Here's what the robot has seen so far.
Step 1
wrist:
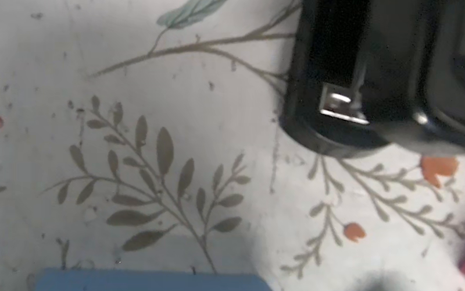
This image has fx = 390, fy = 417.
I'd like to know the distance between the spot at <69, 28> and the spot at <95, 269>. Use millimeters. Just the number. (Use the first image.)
61
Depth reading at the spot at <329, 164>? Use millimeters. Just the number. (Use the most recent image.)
118
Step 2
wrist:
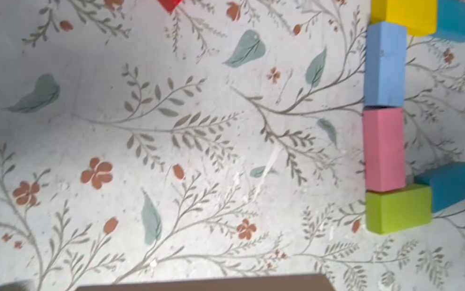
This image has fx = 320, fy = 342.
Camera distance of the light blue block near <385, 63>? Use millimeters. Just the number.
254
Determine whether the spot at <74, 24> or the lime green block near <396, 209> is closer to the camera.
spot at <74, 24>
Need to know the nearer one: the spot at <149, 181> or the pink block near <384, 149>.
spot at <149, 181>
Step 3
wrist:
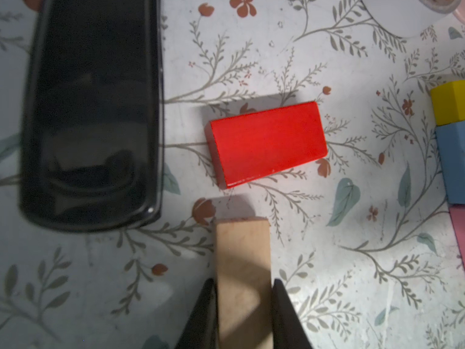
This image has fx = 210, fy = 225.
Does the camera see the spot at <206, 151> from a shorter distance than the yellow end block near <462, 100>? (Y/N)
Y
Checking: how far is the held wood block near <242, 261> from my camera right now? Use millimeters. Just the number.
84
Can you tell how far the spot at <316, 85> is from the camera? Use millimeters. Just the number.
126
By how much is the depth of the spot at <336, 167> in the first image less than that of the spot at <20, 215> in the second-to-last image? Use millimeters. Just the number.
34
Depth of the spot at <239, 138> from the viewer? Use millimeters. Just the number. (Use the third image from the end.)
110
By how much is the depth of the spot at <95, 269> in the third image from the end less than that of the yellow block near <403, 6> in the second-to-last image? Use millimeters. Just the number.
159
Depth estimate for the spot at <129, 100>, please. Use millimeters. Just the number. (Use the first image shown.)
101
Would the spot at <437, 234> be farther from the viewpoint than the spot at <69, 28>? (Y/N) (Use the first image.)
Y
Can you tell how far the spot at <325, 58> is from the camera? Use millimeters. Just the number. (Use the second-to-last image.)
246
